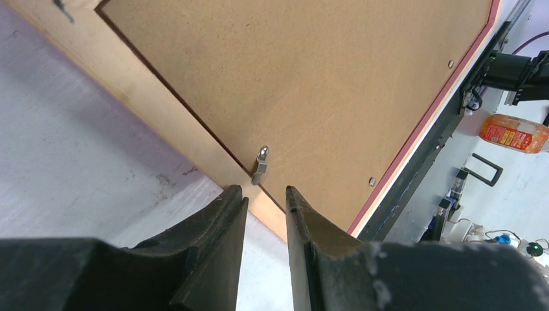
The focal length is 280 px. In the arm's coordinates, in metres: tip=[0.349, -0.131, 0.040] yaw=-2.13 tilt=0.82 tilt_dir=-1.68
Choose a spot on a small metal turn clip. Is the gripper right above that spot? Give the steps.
Small metal turn clip: pixel (260, 166)
Spot straight below the gripper: (237, 172)
Error right in the picture ≈ 0.018 m
Error up in the picture ≈ -0.004 m
Picture right, in the arm's axes = (cos(yaw), sin(yaw)) = (cos(-2.13), sin(-2.13)) = (-0.531, -0.848)
Picture up, in the arm's axes = (-sin(yaw), cos(yaw)) = (0.848, -0.531)
Move = error right * picture right + error up * picture up = 0.018 * (-0.531, -0.848) + (-0.004) * (0.848, -0.531) = (-0.013, -0.013) m
New position = tip + move = (0.349, -0.131) + (-0.013, -0.013) = (0.336, -0.144) m
Length of the move = sqrt((-0.013)^2 + (-0.013)^2) = 0.018 m
Lined up (within 0.02 m)? 0.018 < 0.02, so yes
